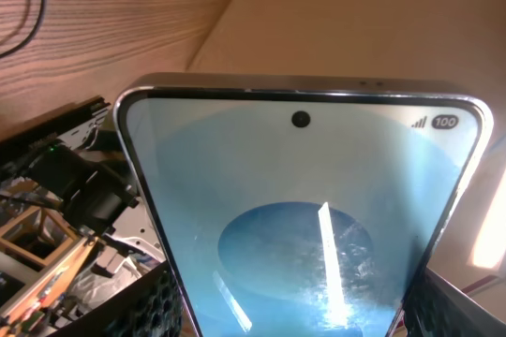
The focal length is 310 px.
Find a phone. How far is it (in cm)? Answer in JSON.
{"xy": [304, 172], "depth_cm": 6.9}
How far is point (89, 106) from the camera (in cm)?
49.9
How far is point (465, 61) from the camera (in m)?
0.743
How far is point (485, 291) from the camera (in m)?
2.079
